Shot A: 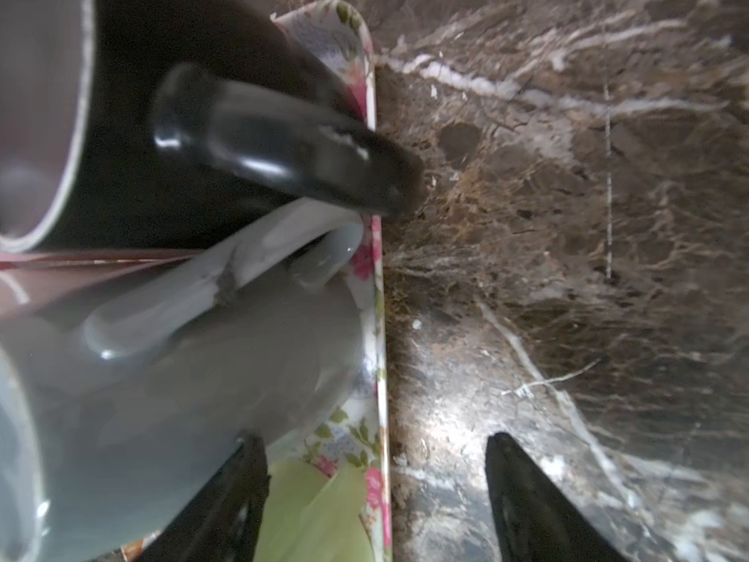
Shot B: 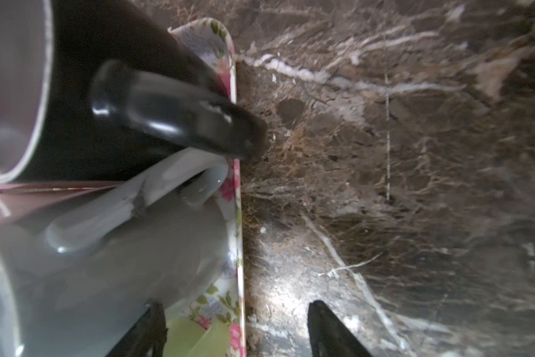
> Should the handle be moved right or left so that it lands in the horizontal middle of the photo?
right
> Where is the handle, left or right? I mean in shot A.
left
